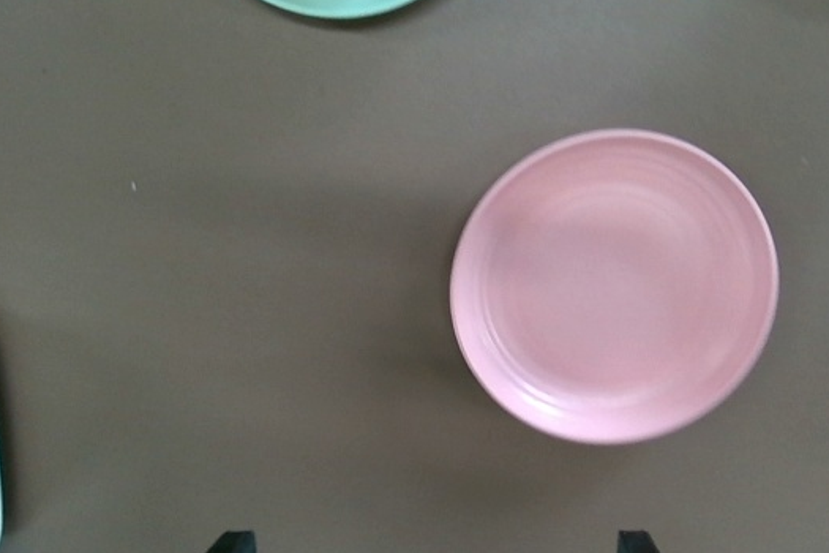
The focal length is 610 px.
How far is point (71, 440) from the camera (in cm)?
45.0
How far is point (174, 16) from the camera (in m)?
0.358
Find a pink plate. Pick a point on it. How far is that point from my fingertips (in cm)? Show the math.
Where the fingertips would meet: pixel (438, 544), depth ~ 16.4 cm
Pink plate: pixel (615, 275), depth ~ 39.2 cm
Forward = object depth - fingertip depth = 39.2 - 16.4 = 22.8 cm
Right of the fingertips ~ 9.9 cm
Down from the fingertips ~ -8.6 cm
Distance = sqrt(forward**2 + right**2 + down**2) = sqrt(22.8**2 + 9.9**2 + (-8.6)**2) = 26.3 cm
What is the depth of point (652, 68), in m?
0.357
